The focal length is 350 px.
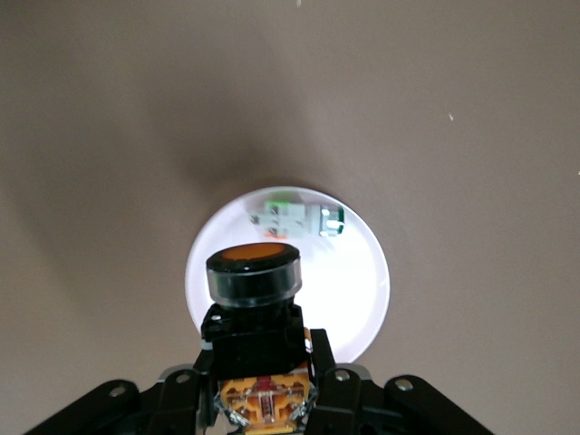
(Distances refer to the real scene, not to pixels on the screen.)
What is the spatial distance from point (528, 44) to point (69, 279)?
18.73 inches

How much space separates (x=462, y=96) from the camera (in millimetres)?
308

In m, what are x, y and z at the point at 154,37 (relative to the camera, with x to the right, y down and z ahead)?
(-0.123, -0.162, 0.310)

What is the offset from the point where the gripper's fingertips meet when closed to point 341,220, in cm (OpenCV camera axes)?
(5.2, -5.8, 13.4)

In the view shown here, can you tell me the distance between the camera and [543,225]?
32.1 centimetres

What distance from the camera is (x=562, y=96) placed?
305 millimetres

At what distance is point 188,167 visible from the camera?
32.5 cm

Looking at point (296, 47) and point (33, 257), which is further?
point (33, 257)

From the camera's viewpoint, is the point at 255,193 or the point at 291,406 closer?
the point at 291,406

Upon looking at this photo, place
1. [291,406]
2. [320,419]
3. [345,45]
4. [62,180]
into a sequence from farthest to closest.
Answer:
1. [62,180]
2. [345,45]
3. [291,406]
4. [320,419]

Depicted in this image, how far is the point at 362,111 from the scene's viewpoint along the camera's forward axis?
1.026 ft

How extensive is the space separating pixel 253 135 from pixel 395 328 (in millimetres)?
228

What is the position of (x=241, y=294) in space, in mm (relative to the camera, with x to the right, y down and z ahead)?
(-18, 27, 127)

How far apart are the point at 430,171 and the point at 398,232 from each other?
62 millimetres

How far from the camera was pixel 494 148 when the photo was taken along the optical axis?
0.313 meters

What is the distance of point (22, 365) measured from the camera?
1.173 ft

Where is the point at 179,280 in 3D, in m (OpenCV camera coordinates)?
(-0.109, 0.060, 0.340)

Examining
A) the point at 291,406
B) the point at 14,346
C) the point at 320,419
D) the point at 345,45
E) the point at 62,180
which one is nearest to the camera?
the point at 320,419

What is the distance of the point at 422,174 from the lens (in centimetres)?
31.9

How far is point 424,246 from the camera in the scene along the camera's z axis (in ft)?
1.075

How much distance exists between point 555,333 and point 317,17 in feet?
1.210

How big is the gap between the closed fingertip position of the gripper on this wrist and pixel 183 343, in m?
0.219

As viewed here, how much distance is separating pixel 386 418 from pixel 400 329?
9.99 inches

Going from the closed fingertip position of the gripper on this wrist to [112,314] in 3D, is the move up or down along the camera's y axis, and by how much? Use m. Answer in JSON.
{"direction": "down", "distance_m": 0.035}

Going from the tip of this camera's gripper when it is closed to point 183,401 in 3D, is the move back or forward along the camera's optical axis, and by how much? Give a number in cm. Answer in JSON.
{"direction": "back", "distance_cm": 6.1}

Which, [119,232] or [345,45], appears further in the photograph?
[119,232]

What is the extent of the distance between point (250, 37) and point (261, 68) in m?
0.028
